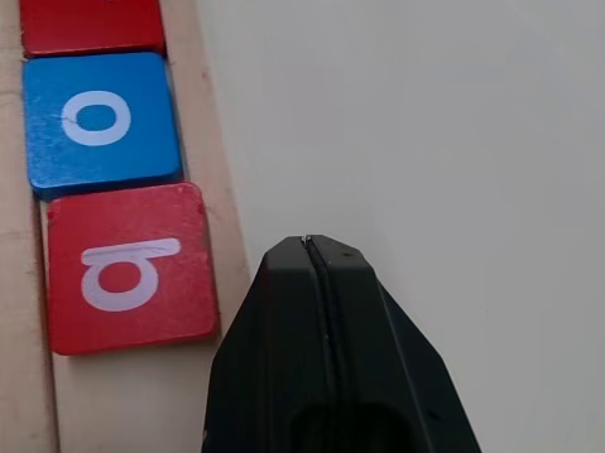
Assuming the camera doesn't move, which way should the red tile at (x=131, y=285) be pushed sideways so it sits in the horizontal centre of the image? Right.
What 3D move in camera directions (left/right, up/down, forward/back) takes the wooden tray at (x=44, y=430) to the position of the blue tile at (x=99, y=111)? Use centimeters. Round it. Right by 1 cm, then up by 6 cm, then forward by 2 cm.
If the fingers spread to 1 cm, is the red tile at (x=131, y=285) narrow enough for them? No.
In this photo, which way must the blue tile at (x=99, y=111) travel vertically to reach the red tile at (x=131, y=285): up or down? Down.
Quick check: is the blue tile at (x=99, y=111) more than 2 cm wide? Yes.
